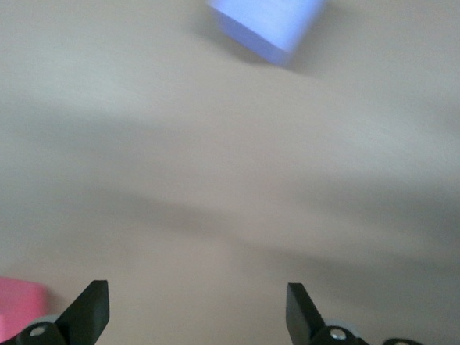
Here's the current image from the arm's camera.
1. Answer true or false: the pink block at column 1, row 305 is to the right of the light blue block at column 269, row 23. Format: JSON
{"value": "false"}
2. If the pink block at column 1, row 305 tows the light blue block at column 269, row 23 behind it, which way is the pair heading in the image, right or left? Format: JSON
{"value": "left"}
